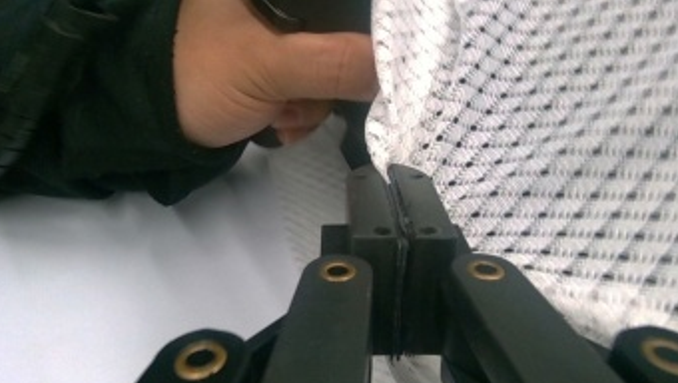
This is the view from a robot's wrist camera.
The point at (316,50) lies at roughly 14.3 cm from the camera.
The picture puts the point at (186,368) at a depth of 5.5 cm.
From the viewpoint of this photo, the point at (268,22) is 14.7 cm away.
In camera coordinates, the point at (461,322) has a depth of 6.5 cm.
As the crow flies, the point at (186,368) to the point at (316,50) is 11.2 cm.
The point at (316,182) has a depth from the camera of 26.0 cm.
